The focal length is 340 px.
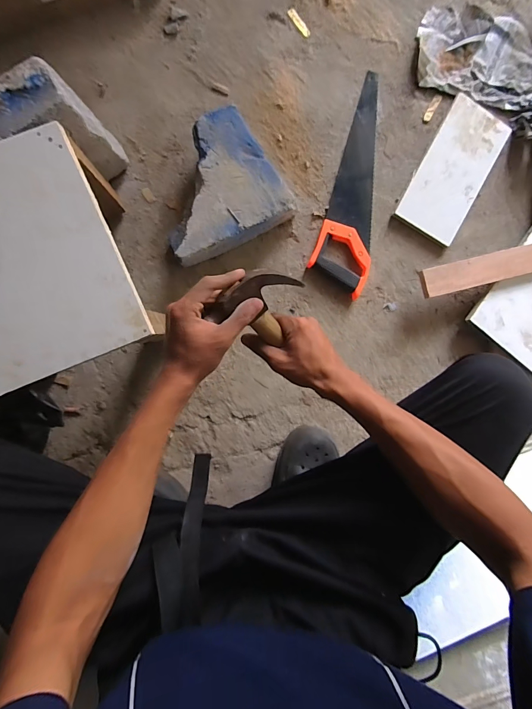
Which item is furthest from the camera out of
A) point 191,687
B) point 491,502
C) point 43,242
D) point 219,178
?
point 219,178

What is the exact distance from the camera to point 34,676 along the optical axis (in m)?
0.24

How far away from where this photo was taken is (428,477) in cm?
34.6

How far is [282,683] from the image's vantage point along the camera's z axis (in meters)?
0.26

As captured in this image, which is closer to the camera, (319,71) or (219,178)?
(219,178)

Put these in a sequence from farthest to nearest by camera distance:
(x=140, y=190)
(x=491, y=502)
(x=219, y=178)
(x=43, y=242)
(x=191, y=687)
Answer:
(x=140, y=190), (x=219, y=178), (x=43, y=242), (x=491, y=502), (x=191, y=687)

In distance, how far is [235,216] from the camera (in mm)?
587

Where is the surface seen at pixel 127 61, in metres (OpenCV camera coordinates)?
(-0.260, -0.549, 0.628)

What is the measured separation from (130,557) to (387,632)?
305 mm

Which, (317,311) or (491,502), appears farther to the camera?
(317,311)

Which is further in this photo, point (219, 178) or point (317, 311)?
point (317, 311)

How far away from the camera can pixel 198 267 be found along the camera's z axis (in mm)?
666

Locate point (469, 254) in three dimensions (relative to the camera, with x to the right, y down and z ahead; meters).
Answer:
(0.431, -0.212, 0.712)

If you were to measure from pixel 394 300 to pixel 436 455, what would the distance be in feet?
1.39

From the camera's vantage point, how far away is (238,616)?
40.1cm

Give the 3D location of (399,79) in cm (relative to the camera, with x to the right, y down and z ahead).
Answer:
(26.6, -54.7, 66.7)

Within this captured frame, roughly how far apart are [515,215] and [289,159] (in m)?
0.49

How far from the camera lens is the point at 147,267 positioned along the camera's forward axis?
2.118 feet

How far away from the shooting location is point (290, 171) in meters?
0.66

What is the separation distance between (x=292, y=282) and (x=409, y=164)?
50.5 cm

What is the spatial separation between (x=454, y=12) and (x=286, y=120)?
38.9 cm

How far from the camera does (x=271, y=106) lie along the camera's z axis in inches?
25.75

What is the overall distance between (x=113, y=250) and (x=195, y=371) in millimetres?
219
